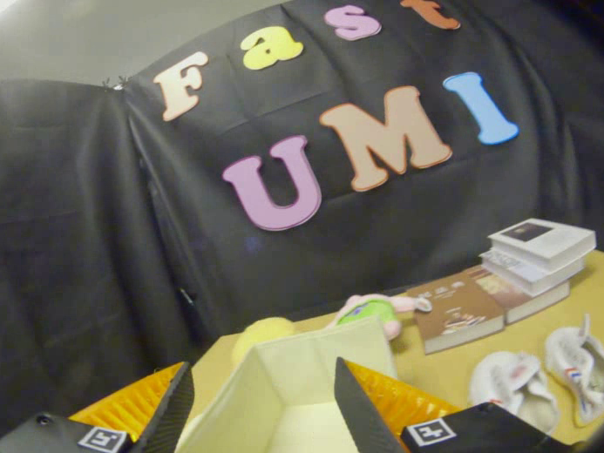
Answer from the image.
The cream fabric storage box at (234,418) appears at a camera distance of 258 millimeters.
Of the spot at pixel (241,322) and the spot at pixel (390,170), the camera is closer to the spot at pixel (390,170).
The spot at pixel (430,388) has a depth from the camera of 348 millimeters.
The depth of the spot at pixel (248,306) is 1048 millimeters.
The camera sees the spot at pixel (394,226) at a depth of 921 millimeters.
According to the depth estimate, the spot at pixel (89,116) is 812 millimeters from the camera.
